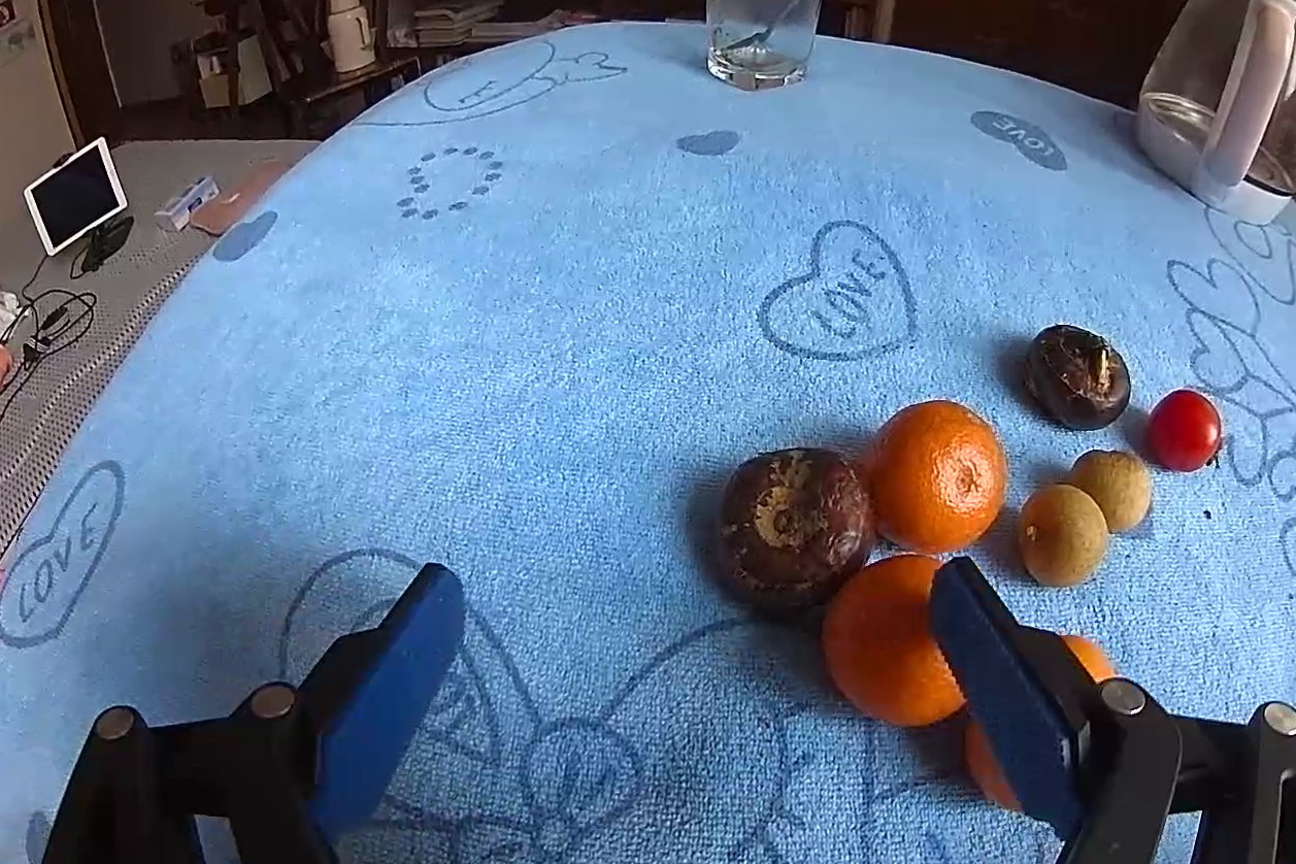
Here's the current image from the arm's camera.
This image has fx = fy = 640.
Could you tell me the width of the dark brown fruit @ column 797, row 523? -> Maybe 0.037 meters.
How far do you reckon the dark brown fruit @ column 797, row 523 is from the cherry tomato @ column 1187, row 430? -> Roughly 0.148 meters.
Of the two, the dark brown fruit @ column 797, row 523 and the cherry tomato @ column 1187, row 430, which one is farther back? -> It would be the cherry tomato.
